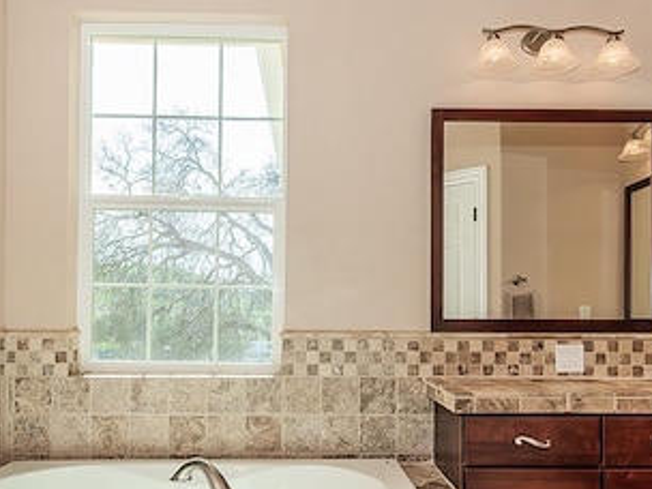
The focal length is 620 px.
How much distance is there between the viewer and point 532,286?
8.00 ft

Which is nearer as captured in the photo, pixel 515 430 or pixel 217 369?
pixel 515 430

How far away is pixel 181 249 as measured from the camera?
8.30 ft

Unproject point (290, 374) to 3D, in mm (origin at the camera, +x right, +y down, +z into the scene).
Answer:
(-140, 515, 2371)

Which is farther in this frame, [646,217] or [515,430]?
[646,217]

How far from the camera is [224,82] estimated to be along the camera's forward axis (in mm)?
2633

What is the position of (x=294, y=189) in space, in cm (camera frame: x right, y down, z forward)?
(-12, -21, 248)

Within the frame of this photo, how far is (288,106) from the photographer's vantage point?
2517 mm

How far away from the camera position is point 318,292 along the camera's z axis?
2450mm

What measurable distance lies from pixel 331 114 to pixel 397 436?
1296 millimetres

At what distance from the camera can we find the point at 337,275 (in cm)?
246

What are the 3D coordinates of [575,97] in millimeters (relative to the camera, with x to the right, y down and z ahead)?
(1006, -579, 2567)

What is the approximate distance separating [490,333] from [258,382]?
93 cm

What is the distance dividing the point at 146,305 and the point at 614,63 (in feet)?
6.68

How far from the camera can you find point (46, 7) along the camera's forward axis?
2.54m

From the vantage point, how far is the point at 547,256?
96.7 inches

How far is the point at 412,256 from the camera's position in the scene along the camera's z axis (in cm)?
247

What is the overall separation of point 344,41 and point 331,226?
738mm

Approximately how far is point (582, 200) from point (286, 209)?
46.4 inches

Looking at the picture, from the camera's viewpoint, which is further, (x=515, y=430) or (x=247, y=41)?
(x=247, y=41)

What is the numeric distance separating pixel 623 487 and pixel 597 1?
189 centimetres
